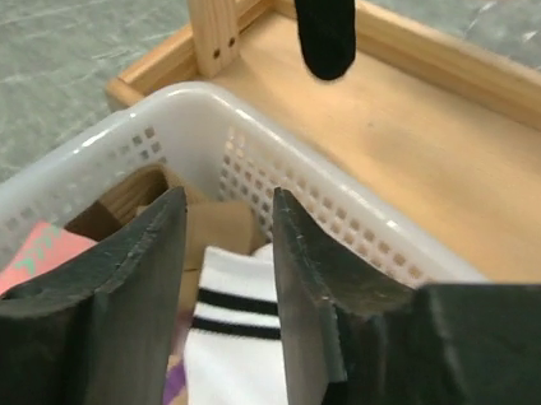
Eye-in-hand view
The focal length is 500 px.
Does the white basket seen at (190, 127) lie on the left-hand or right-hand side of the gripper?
For the white basket seen at (190, 127), it's left.

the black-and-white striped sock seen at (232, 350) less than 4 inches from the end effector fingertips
No

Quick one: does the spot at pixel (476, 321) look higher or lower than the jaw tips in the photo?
The spot at pixel (476, 321) is lower in the photo.

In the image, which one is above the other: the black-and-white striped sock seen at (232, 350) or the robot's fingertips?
In the image, the robot's fingertips are above the black-and-white striped sock seen at (232, 350).

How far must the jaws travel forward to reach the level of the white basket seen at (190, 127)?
Approximately 15 centimetres.

